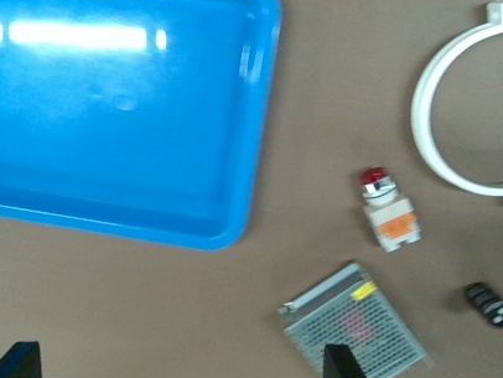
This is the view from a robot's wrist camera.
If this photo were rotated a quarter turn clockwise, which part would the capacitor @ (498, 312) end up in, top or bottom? Bottom.
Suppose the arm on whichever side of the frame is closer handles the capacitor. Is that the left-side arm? No.
